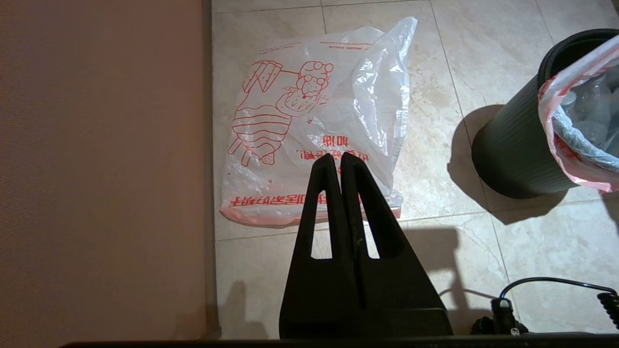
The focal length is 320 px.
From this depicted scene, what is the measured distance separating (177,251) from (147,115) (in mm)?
222

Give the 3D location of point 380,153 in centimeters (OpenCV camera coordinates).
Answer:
(13.0, -4.3, 59.5)

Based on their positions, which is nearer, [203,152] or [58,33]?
[58,33]

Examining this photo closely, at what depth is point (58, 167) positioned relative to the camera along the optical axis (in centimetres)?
26.7

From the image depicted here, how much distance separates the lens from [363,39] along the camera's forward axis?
0.645 m

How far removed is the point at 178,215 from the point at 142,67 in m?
0.235

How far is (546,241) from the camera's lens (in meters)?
0.700

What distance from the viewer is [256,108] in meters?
0.687

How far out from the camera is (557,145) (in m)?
0.482

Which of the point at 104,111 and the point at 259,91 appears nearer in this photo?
the point at 104,111

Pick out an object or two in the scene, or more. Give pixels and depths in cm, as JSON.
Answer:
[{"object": "new bag", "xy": [314, 121], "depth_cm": 61.3}]

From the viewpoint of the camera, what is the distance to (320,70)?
667 millimetres

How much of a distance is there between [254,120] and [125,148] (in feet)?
1.070

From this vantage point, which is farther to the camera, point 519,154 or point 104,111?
point 519,154

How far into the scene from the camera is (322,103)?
616 mm

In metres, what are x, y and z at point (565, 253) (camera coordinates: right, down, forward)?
(0.560, 0.168, 0.693)

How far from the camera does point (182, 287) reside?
0.525 m

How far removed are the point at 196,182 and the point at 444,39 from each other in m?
0.761
